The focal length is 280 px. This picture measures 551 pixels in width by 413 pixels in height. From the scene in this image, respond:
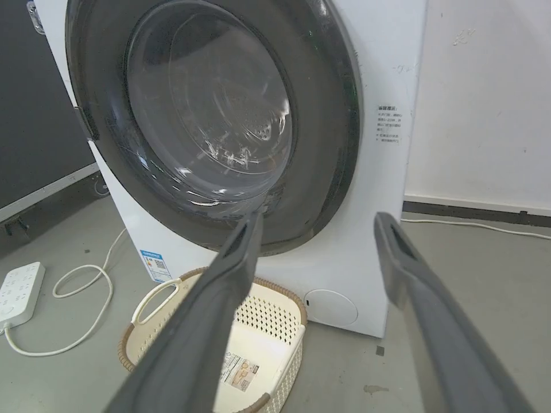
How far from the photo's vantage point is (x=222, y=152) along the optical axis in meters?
0.522

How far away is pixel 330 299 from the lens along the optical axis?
0.552 meters

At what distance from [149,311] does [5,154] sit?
2.768ft

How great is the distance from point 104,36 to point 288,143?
0.317 meters

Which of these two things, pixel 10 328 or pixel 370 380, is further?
pixel 10 328

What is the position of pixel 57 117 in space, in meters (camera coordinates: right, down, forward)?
(-0.801, -0.327, 1.105)

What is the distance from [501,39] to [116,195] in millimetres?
994

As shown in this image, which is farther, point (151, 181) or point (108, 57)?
point (151, 181)

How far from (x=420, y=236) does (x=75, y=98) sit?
91.1cm

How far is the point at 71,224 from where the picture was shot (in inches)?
47.37

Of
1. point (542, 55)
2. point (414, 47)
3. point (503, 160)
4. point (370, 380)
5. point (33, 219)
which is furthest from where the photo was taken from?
point (33, 219)

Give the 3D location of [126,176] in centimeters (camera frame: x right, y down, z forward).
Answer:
(-27.5, -5.6, 55.6)

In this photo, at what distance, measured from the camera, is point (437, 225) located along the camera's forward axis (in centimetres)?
88.3

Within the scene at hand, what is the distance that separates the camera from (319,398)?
0.512 metres

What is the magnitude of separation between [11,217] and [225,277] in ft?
4.263

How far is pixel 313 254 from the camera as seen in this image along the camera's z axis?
0.506 meters

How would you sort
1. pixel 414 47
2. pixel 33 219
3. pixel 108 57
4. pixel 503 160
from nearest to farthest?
pixel 414 47 → pixel 108 57 → pixel 503 160 → pixel 33 219

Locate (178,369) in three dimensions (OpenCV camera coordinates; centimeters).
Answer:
(-1.9, 3.2, 5.8)

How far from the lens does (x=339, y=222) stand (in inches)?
17.64

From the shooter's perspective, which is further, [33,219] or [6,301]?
[33,219]

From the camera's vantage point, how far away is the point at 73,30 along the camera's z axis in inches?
17.32

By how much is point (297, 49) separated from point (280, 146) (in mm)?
157

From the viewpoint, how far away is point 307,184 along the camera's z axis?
39.5 cm
